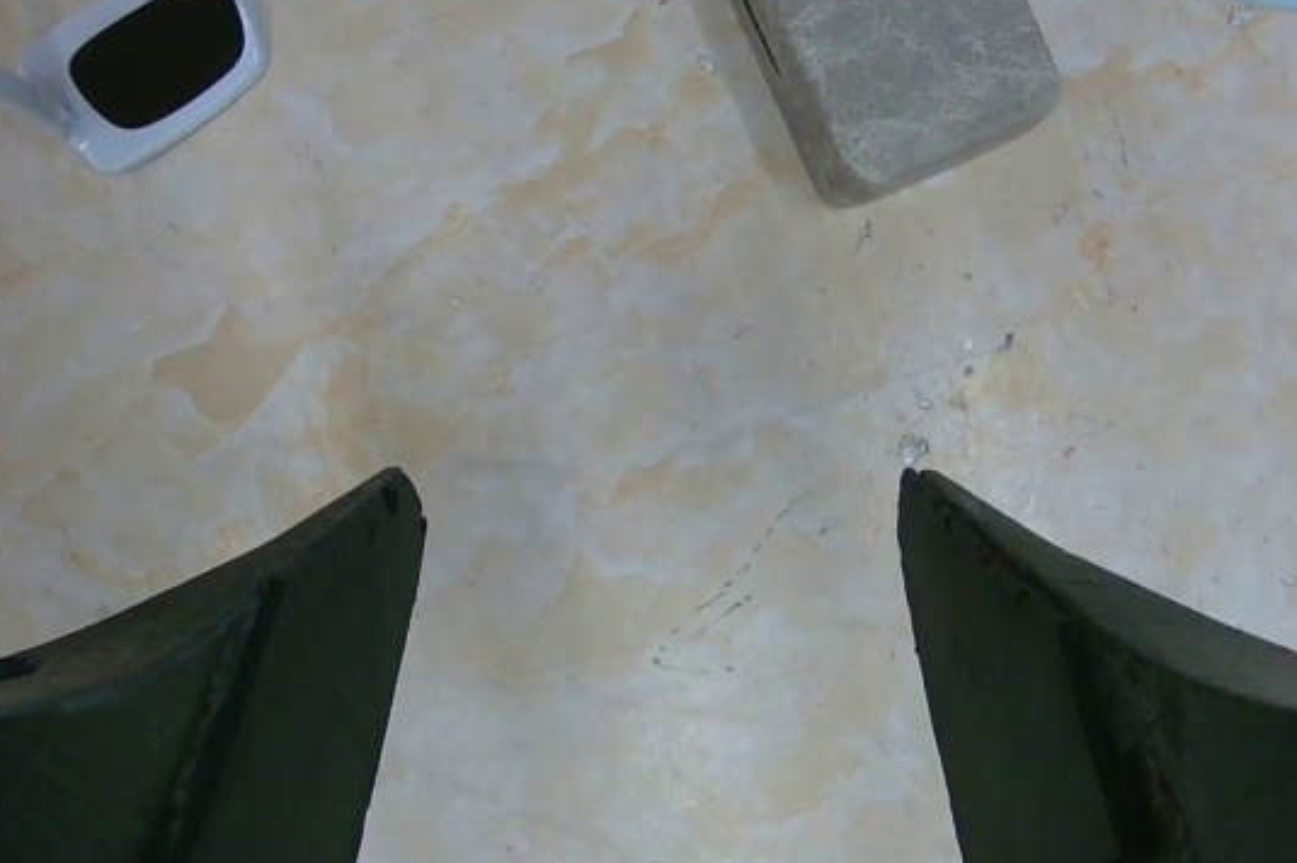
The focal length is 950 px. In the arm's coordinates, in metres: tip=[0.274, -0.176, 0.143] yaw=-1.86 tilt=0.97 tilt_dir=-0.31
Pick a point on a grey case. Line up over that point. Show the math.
Grey case: pixel (903, 56)
Where the gripper would land: (650, 485)
Offset right in the picture ~ 0.067 m
Offset up in the picture ~ 0.113 m
Picture right, in the arm's axes = (cos(yaw), sin(yaw)) = (cos(-1.86), sin(-1.86)) = (-0.285, -0.958)
Picture up, in the arm's axes = (-sin(yaw), cos(yaw)) = (0.958, -0.285)
Move = offset right * picture right + offset up * picture up = 0.067 * (-0.285, -0.958) + 0.113 * (0.958, -0.285) = (0.089, -0.096) m
Target = tip + move = (0.274, -0.176) + (0.089, -0.096) = (0.363, -0.272) m
Distance to move = sqrt(0.089**2 + (-0.096)**2) = 0.131 m
Already lined up (within 0.02 m)? 0.131 >= 0.02, so no
